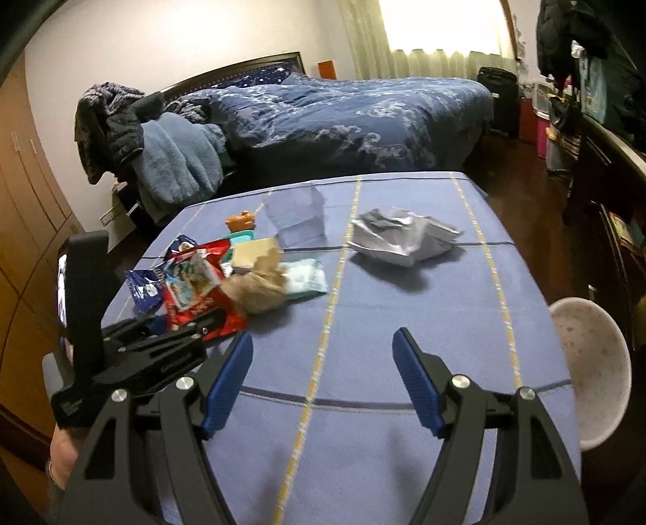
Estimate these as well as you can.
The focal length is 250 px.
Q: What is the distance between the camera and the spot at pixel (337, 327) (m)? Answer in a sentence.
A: The z-distance from the camera to the spot at pixel (337, 327) is 0.205 m.
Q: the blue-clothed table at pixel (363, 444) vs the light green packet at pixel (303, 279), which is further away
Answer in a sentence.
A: Checking the blue-clothed table at pixel (363, 444) against the light green packet at pixel (303, 279), the farther from the camera turns out to be the light green packet.
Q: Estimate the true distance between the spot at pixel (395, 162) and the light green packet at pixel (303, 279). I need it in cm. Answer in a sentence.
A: The actual distance between the spot at pixel (395, 162) and the light green packet at pixel (303, 279) is close to 37.3 cm.
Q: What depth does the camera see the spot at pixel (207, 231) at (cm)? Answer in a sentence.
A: The z-distance from the camera to the spot at pixel (207, 231) is 38.3 cm.
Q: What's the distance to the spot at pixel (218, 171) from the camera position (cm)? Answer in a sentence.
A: In camera coordinates, the spot at pixel (218, 171) has a depth of 73.6 cm.
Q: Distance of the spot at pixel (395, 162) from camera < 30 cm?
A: no
